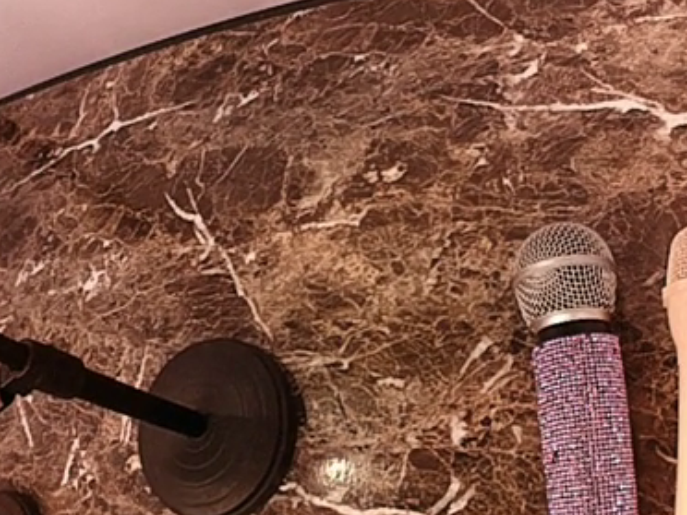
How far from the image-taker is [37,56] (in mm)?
674

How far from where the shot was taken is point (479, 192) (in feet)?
1.172

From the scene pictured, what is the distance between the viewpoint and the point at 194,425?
354mm

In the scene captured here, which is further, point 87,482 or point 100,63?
point 100,63

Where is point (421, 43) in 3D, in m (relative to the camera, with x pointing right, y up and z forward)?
(0.053, 0.150, 0.424)

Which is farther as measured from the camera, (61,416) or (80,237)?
(80,237)

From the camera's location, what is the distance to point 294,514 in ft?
1.086

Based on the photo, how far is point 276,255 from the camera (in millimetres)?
408

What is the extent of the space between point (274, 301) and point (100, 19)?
0.403 metres

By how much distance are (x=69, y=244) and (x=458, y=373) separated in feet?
1.217

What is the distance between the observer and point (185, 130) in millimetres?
505

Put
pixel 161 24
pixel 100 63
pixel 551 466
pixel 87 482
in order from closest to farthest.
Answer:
pixel 551 466, pixel 87 482, pixel 161 24, pixel 100 63

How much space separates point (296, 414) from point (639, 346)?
191mm

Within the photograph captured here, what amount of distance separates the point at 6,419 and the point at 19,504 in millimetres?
90

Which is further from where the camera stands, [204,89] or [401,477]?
[204,89]

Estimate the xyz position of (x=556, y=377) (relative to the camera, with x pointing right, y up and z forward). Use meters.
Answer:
(0.090, -0.051, 0.256)

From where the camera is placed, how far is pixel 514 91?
37.2 cm

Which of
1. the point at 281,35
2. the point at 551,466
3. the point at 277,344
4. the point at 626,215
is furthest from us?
the point at 281,35

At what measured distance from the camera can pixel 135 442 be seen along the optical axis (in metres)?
0.403

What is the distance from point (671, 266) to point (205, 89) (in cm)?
39.7

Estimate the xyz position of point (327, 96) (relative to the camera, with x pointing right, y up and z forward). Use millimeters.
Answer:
(-12, 115, 444)

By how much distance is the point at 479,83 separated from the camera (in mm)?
387

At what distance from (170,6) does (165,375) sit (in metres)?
0.368
